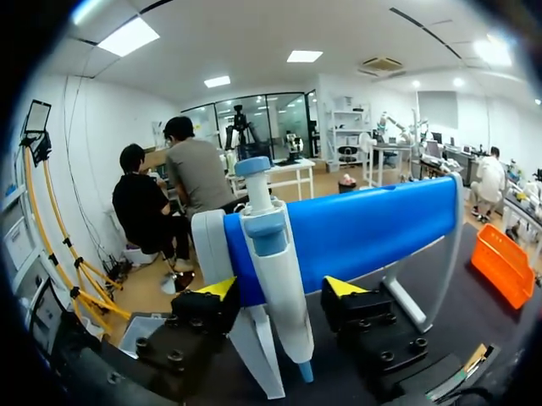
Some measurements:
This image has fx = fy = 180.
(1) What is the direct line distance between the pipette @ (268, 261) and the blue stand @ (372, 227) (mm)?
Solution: About 89 millimetres.
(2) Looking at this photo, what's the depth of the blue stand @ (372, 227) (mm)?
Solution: About 128 millimetres from the camera.
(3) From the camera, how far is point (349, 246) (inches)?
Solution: Roughly 5.0 inches from the viewpoint.
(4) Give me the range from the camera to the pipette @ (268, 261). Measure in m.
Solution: Its depth is about 0.086 metres.
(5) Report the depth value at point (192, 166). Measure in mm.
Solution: That's 1009 millimetres.
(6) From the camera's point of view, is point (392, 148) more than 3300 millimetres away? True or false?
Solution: false
